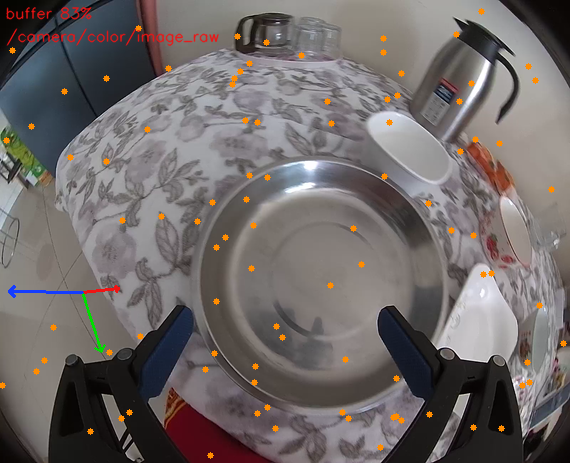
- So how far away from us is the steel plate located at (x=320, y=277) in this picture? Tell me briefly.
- Roughly 7.8 inches.
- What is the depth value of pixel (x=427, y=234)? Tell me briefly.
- Roughly 7.6 inches.
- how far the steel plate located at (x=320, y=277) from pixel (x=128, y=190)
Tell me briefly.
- ~9.9 inches
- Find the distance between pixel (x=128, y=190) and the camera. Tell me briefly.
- About 8.6 inches.
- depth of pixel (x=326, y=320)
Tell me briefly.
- I'd estimate 7.3 inches.
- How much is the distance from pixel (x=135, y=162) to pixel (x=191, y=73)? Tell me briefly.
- Approximately 10.5 inches.
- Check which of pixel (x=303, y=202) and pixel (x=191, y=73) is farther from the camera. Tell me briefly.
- The farther one is pixel (x=191, y=73).
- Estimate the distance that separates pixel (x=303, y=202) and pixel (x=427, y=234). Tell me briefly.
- It's about 5.3 inches.
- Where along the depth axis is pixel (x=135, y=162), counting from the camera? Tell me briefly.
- Somewhere near 9.2 inches.
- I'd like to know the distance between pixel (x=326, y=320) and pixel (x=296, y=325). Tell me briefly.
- My estimate is 1.1 inches.
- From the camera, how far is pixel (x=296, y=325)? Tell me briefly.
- It's roughly 7.2 inches from the lens.
